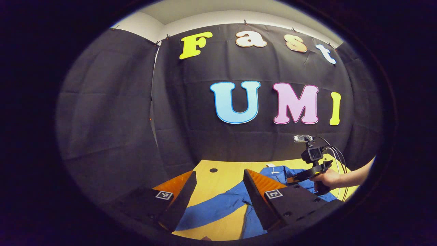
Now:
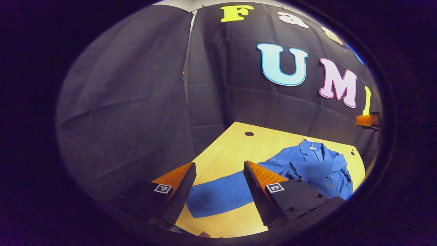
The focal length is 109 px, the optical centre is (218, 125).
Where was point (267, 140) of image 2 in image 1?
[229, 173]
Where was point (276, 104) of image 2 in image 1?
[234, 140]
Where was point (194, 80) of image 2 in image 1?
[160, 126]
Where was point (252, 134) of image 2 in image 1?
[216, 170]
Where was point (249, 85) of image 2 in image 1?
[207, 127]
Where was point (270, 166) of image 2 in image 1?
[230, 198]
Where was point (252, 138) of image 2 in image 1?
[215, 174]
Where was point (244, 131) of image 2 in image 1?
[209, 168]
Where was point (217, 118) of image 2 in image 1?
[185, 159]
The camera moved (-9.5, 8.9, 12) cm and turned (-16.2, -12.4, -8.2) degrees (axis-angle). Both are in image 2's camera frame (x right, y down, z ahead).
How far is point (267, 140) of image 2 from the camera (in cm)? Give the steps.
Match in image 1: (229, 173)
Lens distortion: too large to triangulate
Depth by eye ≈ 55.7 cm
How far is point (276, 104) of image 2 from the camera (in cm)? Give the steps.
Match in image 1: (234, 140)
Lens distortion: too large to triangulate
Depth by eye ≈ 61.3 cm
